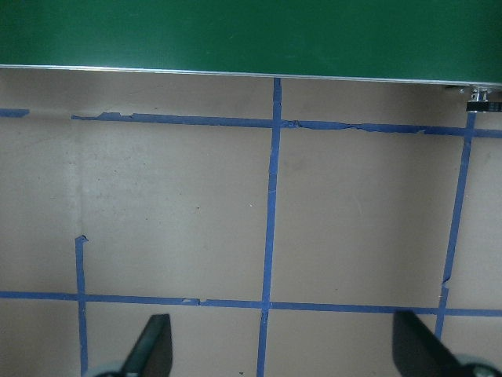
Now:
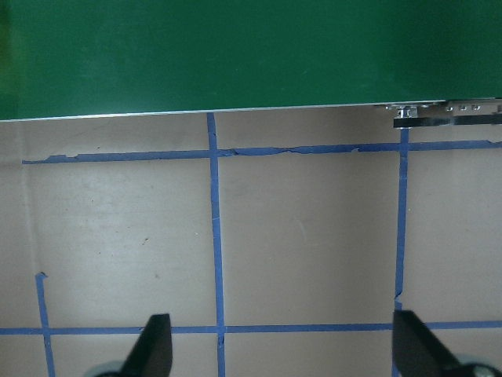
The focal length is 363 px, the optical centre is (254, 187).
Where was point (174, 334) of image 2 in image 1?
[217, 309]
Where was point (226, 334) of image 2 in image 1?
[270, 310]
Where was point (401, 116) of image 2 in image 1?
[476, 100]
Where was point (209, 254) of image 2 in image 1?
[261, 227]
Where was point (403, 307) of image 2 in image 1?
[449, 293]
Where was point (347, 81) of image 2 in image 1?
[437, 56]
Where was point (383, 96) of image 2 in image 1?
[471, 76]
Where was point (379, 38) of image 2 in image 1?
[473, 16]
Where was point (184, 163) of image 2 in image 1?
[245, 132]
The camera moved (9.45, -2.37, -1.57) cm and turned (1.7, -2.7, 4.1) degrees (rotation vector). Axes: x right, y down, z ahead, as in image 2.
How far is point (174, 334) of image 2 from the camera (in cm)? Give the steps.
Match in image 1: (217, 309)
Lens distortion: small
With the camera's turn undone = (217, 309) rotated by (-1.7, 2.7, -4.1) degrees = (243, 322)
Parallax in x = 243 - 174 = 69 px
Pixels from centre = 243 - 254 = -11 px
Depth = (focal length × move right - pixels from centre × move ahead) / parallax = (363 × 9.45 - (-11) × (-1.57)) / 69 = (3430.35 - 17.27) / 69 = 3413.08 / 69 = 49.5 cm
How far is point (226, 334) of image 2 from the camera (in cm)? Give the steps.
Match in image 1: (270, 310)
Lens distortion: small
With the camera's turn undone = (270, 310) rotated by (-1.7, 2.7, -4.1) degrees = (297, 321)
Parallax in x = 297 - 226 = 71 px
Pixels from centre = 297 - 254 = 43 px
Depth = (focal length × move right - pixels from centre × move ahead) / parallax = (363 × 9.45 - 43 × (-1.57)) / 71 = (3430.35 - (-67.51)) / 71 = 3497.86 / 71 = 49.3 cm
